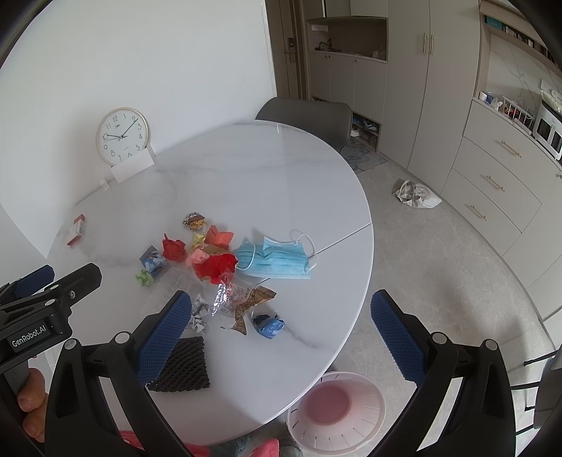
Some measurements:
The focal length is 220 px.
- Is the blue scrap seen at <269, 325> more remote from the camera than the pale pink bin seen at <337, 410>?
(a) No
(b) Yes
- a
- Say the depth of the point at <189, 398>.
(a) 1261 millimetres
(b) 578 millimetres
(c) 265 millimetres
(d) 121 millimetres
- c
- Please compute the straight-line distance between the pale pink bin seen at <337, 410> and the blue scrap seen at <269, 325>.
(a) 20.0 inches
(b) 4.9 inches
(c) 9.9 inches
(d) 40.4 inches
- a
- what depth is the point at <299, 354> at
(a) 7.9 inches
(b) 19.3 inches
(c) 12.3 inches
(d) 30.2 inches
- c
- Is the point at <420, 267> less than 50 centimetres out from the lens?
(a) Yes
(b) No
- b
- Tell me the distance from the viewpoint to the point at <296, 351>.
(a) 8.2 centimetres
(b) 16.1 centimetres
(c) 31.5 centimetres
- c
